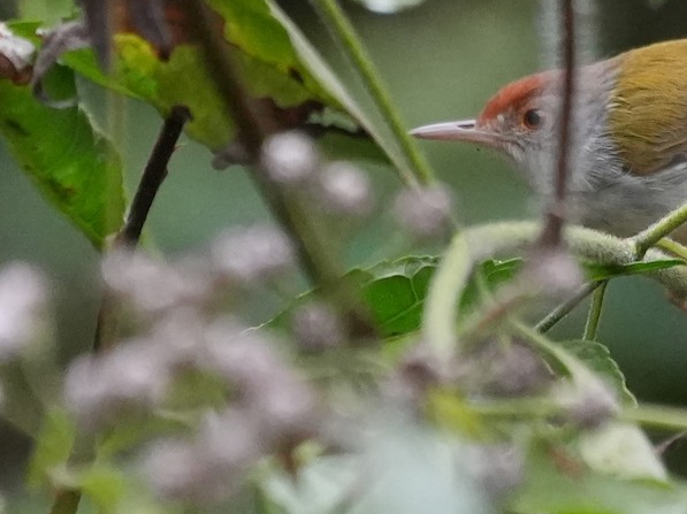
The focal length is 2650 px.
> What's the depth of the serrated leaf at (251, 52) in this frame? A rough figure will do.
48 cm.
> Depth-wise, how much farther is pixel (288, 100) than pixel (312, 338)? A rough figure will do.
9 cm.
> What's the depth of pixel (516, 415) in this frame? A rough figure will do.
40 cm.
